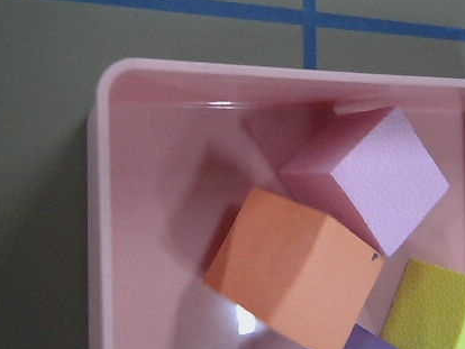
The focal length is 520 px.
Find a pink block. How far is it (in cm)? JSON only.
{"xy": [373, 175], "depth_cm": 28.3}
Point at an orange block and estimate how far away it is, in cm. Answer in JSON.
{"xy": [294, 276], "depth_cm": 26.6}
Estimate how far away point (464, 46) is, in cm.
41.1
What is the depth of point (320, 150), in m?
0.31
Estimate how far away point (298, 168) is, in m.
0.31
